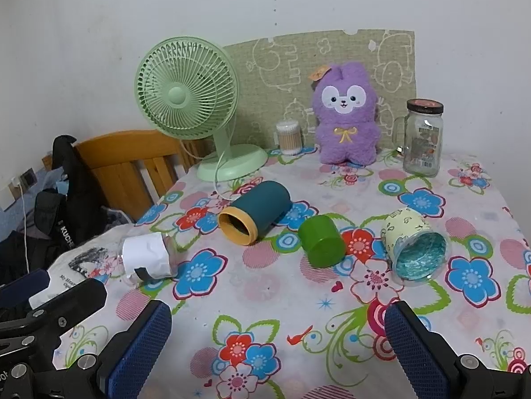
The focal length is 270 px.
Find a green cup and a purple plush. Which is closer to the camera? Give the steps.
Green cup: at (322, 242), depth: about 31.7 cm
Purple plush: at (344, 96), depth: about 49.8 cm
Comparison: 31.7 < 49.8
Closer: green cup
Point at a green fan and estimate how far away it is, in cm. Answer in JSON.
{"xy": [186, 80], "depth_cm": 42.5}
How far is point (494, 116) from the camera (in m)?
0.459
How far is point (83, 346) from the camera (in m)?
0.284
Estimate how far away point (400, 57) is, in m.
0.468
